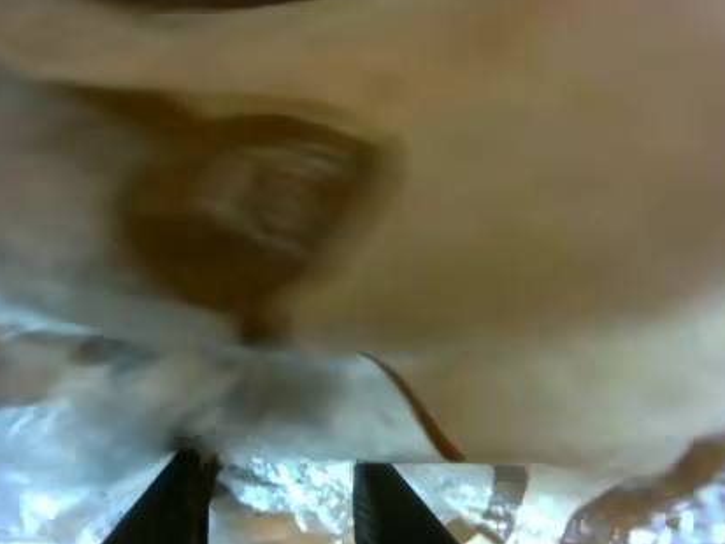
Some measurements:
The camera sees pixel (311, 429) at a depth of 101 millimetres.
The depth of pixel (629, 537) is 115 millimetres.
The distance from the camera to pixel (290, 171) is 78 millimetres.
